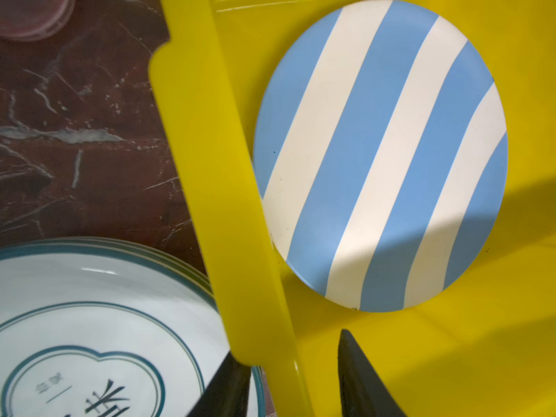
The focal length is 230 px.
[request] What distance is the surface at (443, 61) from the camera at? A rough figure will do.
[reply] 162mm
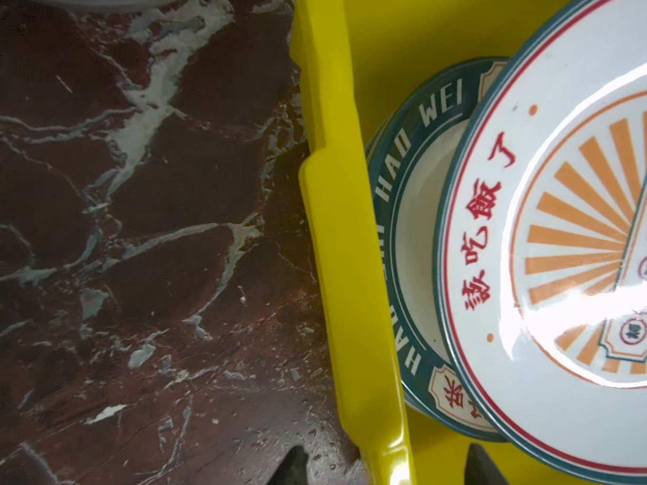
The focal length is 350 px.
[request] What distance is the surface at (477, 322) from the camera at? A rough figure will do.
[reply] 136mm
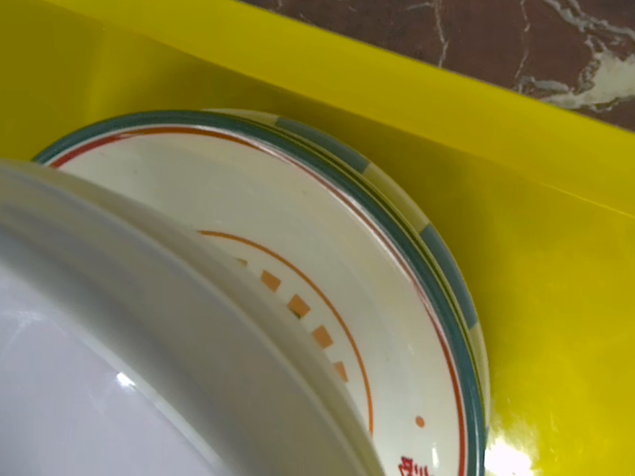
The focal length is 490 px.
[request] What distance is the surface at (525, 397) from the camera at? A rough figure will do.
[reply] 181mm
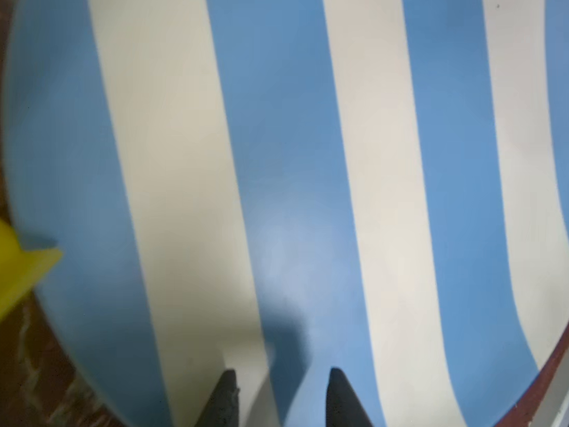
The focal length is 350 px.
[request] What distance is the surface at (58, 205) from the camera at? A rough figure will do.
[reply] 86mm
